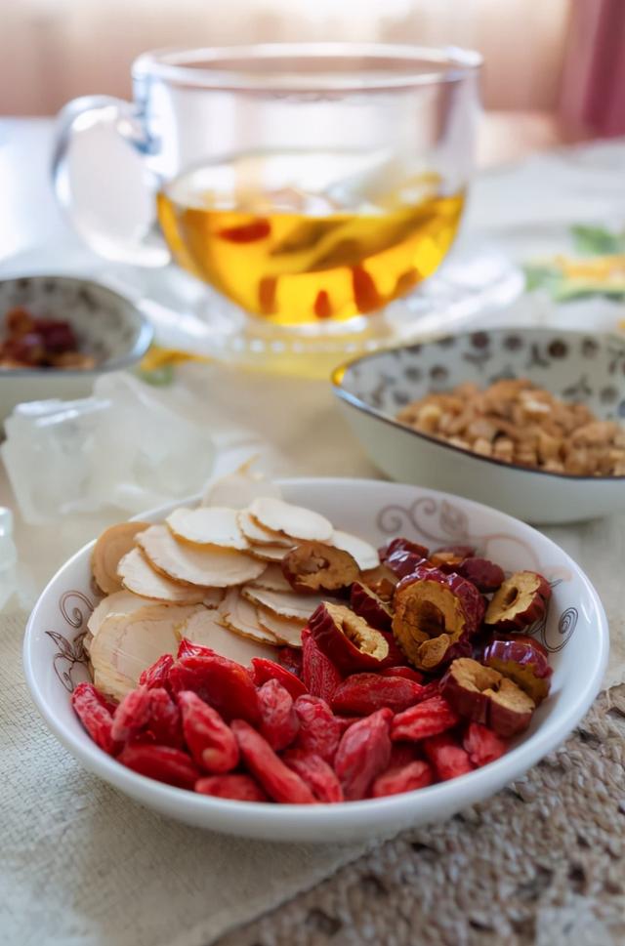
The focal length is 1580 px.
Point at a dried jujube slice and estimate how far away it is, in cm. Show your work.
Pixel: (436, 617)
Endpoints: (424, 670), (444, 574)
Apparent size = sqrt((444 - 424)**2 + (670 - 574)**2) = 98 px
Physical size ~ 2.1 cm
Distance = focal length * physical size / apparent size = 1580 * 2.1 / 98 = 33.9 cm
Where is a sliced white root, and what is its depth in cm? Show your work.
Pixel: (196, 560)
Endpoints: (139, 544), (257, 577)
Apparent size = sqrt((257 - 139)**2 + (577 - 544)**2) = 123 px
Physical size ~ 2.8 cm
Distance = focal length * physical size / apparent size = 1580 * 2.8 / 123 = 36.0 cm
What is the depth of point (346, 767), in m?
0.295
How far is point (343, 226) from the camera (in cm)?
46.7
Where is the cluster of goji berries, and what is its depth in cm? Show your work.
Pixel: (286, 728)
Endpoints: (75, 711), (503, 740)
Apparent size = sqrt((503 - 75)**2 + (740 - 711)**2) = 429 px
Physical size ~ 8.2 cm
Distance = focal length * physical size / apparent size = 1580 * 8.2 / 429 = 30.2 cm
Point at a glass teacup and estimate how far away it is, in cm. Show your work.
Pixel: (292, 173)
Endpoints: (58, 176), (471, 170)
Apparent size = sqrt((471 - 58)**2 + (176 - 170)**2) = 413 px
Physical size ~ 12.7 cm
Distance = focal length * physical size / apparent size = 1580 * 12.7 / 413 = 48.6 cm
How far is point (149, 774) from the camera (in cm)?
29.1
